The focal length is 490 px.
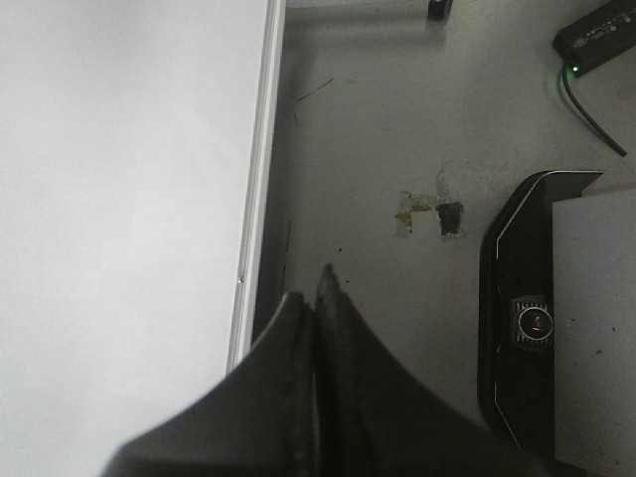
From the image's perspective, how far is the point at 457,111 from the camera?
1.015 metres

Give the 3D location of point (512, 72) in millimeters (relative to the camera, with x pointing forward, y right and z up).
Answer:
(1007, 397, 296)

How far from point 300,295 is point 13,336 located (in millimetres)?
252

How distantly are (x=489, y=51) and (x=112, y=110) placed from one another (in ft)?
2.965

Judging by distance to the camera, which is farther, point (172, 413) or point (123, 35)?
point (123, 35)

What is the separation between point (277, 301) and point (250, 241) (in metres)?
0.681

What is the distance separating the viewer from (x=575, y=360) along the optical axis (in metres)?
0.675

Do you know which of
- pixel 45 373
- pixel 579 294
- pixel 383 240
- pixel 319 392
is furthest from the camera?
pixel 383 240

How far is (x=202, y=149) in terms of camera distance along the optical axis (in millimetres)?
332

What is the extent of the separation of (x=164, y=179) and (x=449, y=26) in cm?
92.3

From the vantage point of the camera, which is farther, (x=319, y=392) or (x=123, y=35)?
(x=123, y=35)

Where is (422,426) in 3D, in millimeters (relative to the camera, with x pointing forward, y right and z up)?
(64, 14, -27)

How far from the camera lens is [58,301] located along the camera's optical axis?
0.974 ft

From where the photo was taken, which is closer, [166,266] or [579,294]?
[166,266]

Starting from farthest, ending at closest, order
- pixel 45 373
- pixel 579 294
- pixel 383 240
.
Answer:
pixel 383 240 > pixel 579 294 > pixel 45 373

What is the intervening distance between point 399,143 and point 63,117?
0.785 m

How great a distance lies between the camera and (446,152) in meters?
1.002

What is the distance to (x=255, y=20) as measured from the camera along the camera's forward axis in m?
0.373

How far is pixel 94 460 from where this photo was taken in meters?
0.281

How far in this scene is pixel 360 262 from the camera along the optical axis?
3.267 feet

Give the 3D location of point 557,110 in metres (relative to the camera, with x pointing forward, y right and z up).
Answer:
(0.969, 0.472, 0.208)

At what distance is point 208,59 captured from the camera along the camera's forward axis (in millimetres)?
342

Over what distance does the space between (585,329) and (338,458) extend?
0.689 meters
